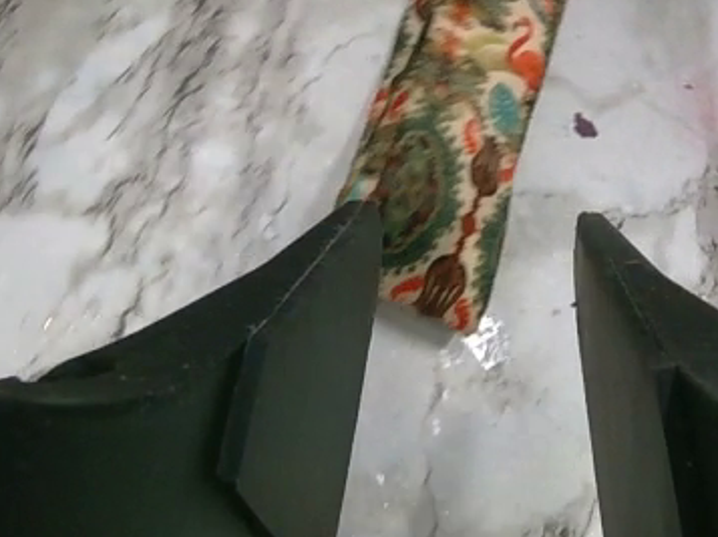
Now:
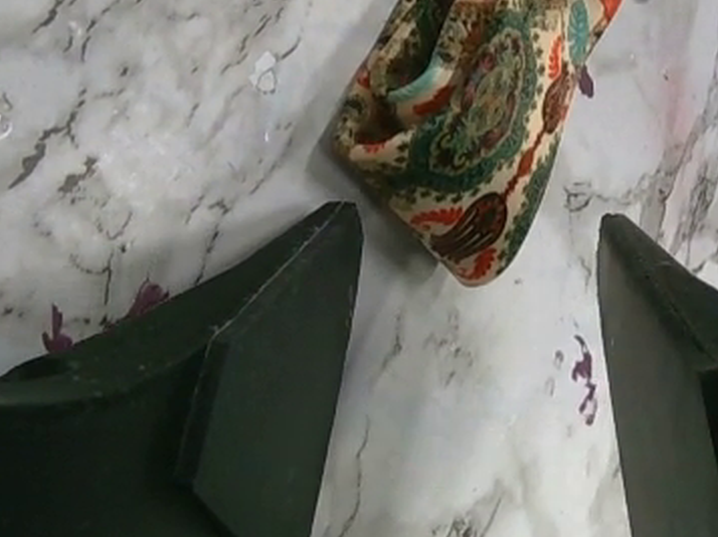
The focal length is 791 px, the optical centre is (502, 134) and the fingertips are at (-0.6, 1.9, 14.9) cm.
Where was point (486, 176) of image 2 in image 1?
[430, 245]
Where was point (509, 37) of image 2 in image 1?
[414, 137]
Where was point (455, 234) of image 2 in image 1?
[426, 296]
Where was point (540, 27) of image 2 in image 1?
[447, 120]
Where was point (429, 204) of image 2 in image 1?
[393, 279]
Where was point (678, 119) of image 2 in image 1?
out of view
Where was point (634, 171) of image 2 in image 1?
[673, 181]
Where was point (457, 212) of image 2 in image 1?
[419, 278]
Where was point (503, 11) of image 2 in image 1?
[405, 120]
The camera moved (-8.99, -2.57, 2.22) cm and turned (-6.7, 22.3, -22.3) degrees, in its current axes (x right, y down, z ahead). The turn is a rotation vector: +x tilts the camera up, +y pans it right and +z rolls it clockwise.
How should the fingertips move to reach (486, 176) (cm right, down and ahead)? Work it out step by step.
Match in image 1: (430, 245)
Lens distortion: small
Corrected for the turn = (430, 245) rotated by (6.7, -22.3, 22.3) degrees = (76, 56)
Disparity in x = 76 - 486 = -410 px
Pixels from centre = 76 - 502 = -426 px
Depth = (focal length * move right - pixels from centre * move ahead) / disparity = (791 * (-8.99) - (-426) * 2.22) / (-410) = (-7111.09 - (-945.72)) / (-410) = -6165.37 / (-410) = 15.0 cm
Right of the camera = (x - centre x) * depth / focal length = (486 - 502) * 15.0 / 791 = -0.3 cm
Down from the camera = (y - centre y) * depth / focal length = (176 - 134) * 15.0 / 791 = 0.8 cm
From the fingertips = (right, down, depth) - fingertips = (-0.3, 0.8, 15.0) - (-0.6, 1.9, 14.9) = (0.3, -1.1, 0.1) cm
Between the fingers? maybe
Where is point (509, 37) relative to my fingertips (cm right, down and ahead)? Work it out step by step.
Match in image 1: (414, 137)
Lens distortion: small
Corrected for the turn = (414, 137) rotated by (6.7, -22.3, 22.3) degrees = (102, -64)
Disparity in x = 102 - 509 = -407 px
Pixels from centre = 102 - 502 = -400 px
Depth = (focal length * move right - pixels from centre * move ahead) / disparity = (791 * (-8.99) - (-400) * 2.22) / (-407) = (-7111.09 - (-888)) / (-407) = -6223.09 / (-407) = 15.3 cm
Right of the camera = (x - centre x) * depth / focal length = (509 - 502) * 15.3 / 791 = 0.1 cm
Down from the camera = (y - centre y) * depth / focal length = (37 - 134) * 15.3 / 791 = -1.9 cm
From the fingertips = (right, down, depth) - fingertips = (0.1, -1.9, 15.3) - (-0.6, 1.9, 14.9) = (0.7, -3.8, 0.4) cm
Between the fingers? no
